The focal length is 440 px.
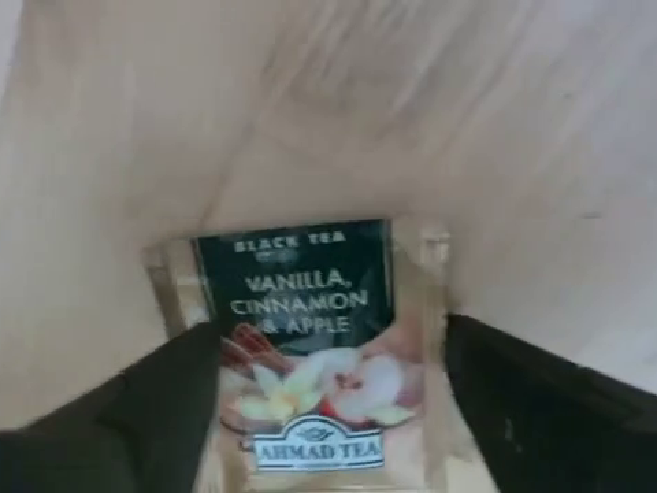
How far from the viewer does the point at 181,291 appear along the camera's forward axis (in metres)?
0.09

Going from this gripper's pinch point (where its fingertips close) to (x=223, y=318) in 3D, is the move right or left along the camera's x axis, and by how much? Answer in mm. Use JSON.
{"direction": "left", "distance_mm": 24}

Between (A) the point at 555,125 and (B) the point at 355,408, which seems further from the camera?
(B) the point at 355,408

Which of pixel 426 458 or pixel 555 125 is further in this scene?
pixel 426 458

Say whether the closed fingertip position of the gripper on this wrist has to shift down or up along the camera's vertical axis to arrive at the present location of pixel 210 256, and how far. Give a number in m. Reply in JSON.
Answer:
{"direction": "up", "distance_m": 0.018}

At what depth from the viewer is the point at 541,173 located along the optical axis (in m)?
0.08

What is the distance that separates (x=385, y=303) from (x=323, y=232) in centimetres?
2.1

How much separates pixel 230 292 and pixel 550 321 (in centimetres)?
6.6

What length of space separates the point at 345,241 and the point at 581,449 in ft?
0.17

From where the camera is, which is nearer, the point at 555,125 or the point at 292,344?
the point at 555,125

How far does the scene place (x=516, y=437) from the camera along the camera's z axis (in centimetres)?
7.9

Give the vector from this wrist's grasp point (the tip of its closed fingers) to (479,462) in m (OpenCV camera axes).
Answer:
(0.036, 0.032, 0.001)

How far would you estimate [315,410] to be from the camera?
10.4cm

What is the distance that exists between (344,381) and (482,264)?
0.133ft

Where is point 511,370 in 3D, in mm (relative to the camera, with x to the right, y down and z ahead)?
(31, 21, 79)

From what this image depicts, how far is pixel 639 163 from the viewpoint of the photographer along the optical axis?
0.262 ft

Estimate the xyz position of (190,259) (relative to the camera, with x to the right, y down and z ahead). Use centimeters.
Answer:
(-2.9, 0.3, 9.2)

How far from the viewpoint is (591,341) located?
95 mm

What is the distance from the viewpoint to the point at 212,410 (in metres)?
0.09

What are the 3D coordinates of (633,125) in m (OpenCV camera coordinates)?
(0.050, -0.020, 0.077)

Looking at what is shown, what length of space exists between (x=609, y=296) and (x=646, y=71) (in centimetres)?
4.1

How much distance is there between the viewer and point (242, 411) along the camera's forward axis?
104 mm

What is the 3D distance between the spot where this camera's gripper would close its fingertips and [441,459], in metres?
0.04

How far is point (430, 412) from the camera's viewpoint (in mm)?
108
